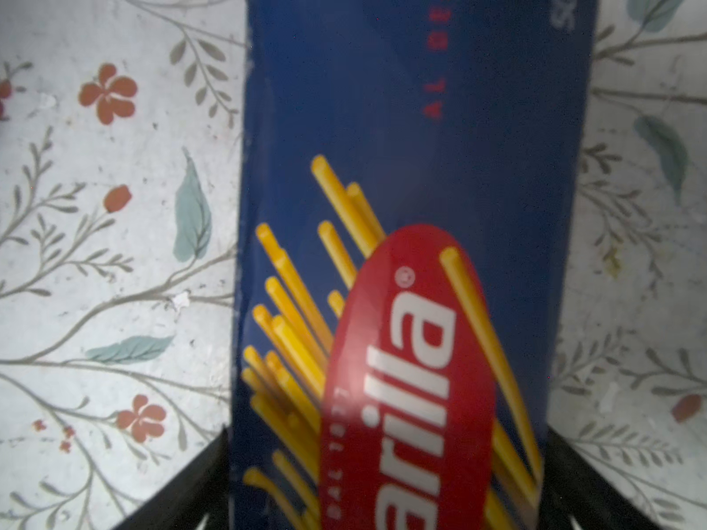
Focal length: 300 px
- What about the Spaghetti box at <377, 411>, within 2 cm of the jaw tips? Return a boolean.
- false
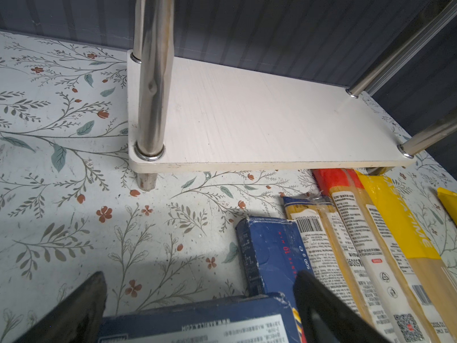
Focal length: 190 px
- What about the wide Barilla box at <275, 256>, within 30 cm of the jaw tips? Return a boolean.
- true
